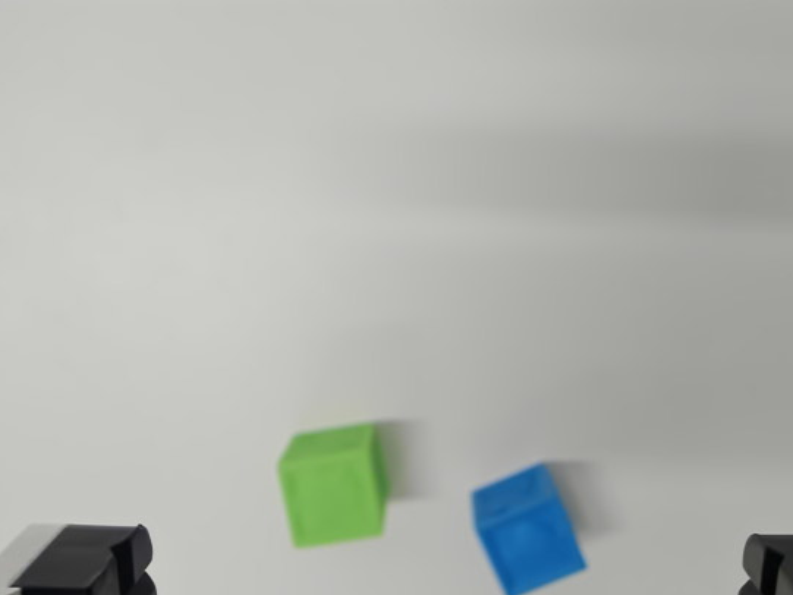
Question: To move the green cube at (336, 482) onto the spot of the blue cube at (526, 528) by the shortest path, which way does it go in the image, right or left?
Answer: right

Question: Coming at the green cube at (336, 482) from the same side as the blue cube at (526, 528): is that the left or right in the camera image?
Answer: right

